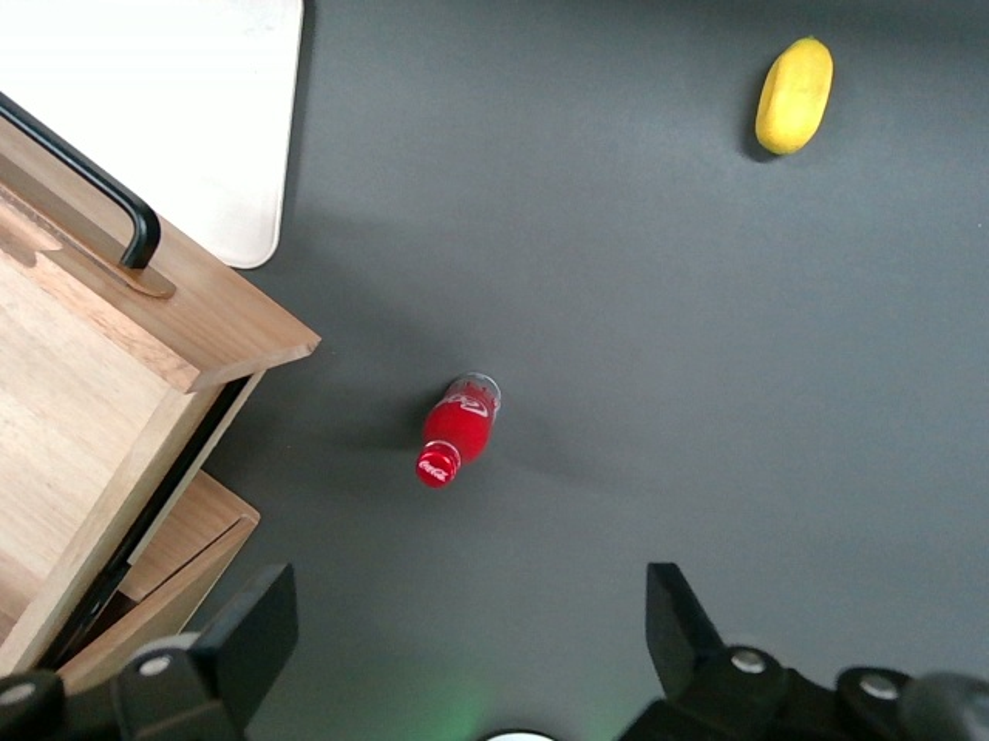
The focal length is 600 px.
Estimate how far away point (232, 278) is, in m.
0.391
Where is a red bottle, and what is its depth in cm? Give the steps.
Position in the image: (458, 423)
Edges: (432, 412), (483, 449)
Span in the image = √((483 − 432)² + (449 − 412)²) = 63 px
Actual span ≈ 5.1 cm
Depth = focal length × actual span ÷ span in the image = 600 × 5.1 ÷ 63 = 48.6 cm
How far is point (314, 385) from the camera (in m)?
0.605
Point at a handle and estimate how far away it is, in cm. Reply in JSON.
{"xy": [146, 238], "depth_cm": 30.1}
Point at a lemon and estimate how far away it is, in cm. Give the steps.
Position in the image: (798, 81)
Edges: (763, 86), (825, 104)
Span in the image = √((825 − 763)² + (104 − 86)²) = 65 px
Actual span ≈ 5.1 cm
Depth = focal length × actual span ÷ span in the image = 600 × 5.1 ÷ 65 = 47.1 cm
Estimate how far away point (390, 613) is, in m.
0.657
